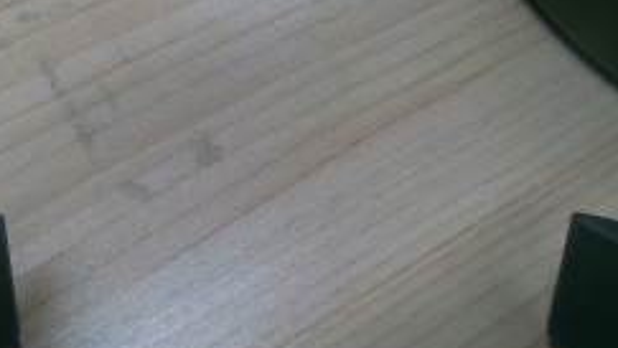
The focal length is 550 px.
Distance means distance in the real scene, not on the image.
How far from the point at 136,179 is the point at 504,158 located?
0.261ft

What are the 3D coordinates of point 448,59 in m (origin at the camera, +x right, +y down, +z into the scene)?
(0.032, -0.027, 0.138)

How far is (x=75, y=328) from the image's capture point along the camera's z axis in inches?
3.82

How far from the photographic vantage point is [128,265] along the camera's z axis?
10.4cm

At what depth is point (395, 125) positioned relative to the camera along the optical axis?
0.418 ft

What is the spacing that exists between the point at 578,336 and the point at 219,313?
2.33 inches

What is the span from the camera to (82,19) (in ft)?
0.423

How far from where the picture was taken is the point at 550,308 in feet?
0.370

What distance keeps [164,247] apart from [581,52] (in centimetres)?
10.9

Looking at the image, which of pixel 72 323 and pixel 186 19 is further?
pixel 186 19

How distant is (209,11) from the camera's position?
13.5 cm

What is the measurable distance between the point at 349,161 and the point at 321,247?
0.021 meters

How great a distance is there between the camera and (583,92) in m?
0.138

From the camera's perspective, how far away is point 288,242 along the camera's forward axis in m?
0.111

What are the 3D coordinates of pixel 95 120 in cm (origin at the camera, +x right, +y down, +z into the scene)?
(-4.7, -1.2, 11.7)

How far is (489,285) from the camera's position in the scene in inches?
4.47

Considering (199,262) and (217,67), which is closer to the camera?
(199,262)

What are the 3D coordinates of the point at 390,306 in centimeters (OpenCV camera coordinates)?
(1.5, 2.6, 10.9)

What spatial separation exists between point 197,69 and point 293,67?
0.074 ft

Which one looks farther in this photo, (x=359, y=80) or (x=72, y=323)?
(x=359, y=80)

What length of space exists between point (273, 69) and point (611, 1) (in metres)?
0.074
